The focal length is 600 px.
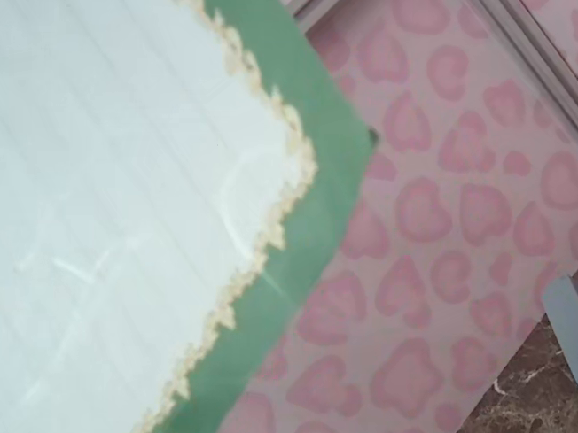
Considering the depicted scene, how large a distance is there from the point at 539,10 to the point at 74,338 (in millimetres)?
701

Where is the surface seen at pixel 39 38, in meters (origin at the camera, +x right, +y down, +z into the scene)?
(-0.042, -0.029, 0.136)

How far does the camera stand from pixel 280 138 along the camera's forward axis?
0.10 m

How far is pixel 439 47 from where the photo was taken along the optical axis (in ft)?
2.38

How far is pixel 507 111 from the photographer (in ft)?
2.38

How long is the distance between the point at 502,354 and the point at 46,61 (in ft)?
2.16

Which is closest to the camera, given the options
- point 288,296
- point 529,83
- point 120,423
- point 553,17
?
point 288,296

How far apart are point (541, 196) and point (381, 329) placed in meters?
0.26

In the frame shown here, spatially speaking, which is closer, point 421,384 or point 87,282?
point 87,282

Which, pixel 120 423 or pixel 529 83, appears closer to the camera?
pixel 120 423

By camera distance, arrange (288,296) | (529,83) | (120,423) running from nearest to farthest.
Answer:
(288,296) < (120,423) < (529,83)

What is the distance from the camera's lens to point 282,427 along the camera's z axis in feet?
2.19

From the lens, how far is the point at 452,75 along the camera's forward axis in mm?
725

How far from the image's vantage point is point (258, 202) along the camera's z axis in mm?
98

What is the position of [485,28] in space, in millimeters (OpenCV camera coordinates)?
(239, -215, 734)

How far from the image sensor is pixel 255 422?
66.6 cm

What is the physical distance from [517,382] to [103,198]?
523mm

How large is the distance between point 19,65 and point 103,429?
6.7 centimetres

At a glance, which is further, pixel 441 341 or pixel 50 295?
pixel 441 341

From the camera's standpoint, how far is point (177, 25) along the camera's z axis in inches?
4.42

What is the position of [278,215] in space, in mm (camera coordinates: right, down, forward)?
(-1, 0, 95)

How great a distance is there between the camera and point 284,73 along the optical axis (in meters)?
0.10

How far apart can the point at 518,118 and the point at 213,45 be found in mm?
692
